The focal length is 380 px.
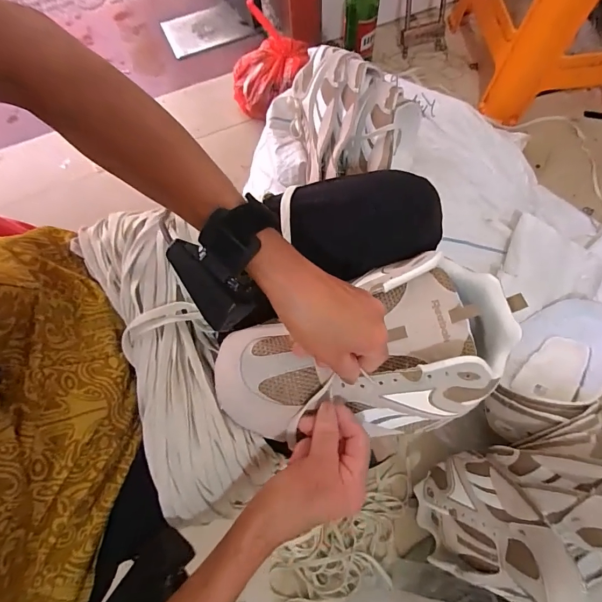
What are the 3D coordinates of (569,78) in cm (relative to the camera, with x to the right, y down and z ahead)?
(55.4, -45.7, 72.8)

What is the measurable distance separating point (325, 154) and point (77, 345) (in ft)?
1.41

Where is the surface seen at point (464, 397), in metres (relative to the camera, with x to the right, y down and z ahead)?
(0.139, 0.082, 0.313)

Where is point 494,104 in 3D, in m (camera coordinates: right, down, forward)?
(0.440, -0.446, 0.822)

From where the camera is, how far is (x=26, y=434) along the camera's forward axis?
280mm

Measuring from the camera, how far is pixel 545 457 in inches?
19.54

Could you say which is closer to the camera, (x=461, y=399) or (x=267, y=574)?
(x=461, y=399)

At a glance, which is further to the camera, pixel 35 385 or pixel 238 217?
pixel 35 385

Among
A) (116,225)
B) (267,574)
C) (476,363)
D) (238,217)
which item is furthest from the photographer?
(267,574)

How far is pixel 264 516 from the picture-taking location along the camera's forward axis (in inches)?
10.63

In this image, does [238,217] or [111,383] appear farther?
[111,383]

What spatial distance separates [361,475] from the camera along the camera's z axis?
0.27 metres

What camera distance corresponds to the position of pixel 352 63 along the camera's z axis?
0.58 meters

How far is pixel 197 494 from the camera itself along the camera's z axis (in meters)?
0.33

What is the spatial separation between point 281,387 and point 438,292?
0.512 feet

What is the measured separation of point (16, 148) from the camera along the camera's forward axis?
840 mm

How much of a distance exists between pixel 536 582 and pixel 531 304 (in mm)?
443

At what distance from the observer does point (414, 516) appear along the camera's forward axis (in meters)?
0.63

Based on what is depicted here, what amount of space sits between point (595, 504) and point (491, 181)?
1.769 feet

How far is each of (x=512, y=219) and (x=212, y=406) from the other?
643 mm

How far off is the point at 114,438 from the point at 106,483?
0.03m

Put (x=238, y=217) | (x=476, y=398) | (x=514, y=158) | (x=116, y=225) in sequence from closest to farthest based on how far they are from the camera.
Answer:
(x=238, y=217) < (x=476, y=398) < (x=116, y=225) < (x=514, y=158)

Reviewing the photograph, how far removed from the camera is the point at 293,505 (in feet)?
0.89
